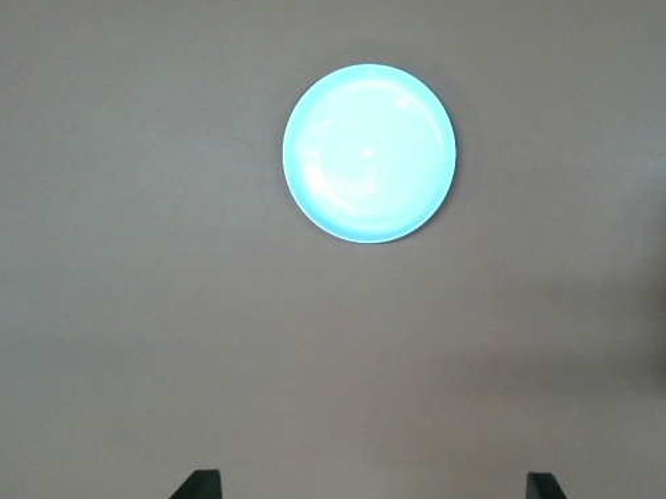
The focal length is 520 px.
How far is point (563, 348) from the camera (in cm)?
58.8
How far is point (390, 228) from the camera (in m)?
0.57
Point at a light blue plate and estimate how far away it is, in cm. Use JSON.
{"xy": [367, 139], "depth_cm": 55.7}
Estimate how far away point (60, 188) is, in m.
0.59
